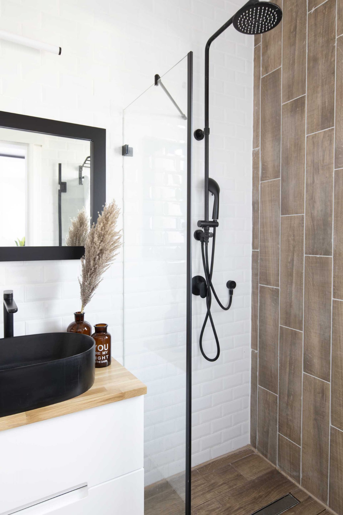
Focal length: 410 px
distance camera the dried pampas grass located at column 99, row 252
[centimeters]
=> Roughly 140.0 centimeters from the viewpoint.
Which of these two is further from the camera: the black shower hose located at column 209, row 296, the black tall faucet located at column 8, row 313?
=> The black shower hose is farther.
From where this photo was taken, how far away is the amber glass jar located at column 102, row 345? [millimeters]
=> Depth: 1433 millimeters.
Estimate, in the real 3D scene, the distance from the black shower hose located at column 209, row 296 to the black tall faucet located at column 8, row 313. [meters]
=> Best guess: 0.840 meters.
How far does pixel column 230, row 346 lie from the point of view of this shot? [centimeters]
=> Estimated at 205.3 centimeters.
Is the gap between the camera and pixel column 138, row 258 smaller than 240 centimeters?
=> Yes.
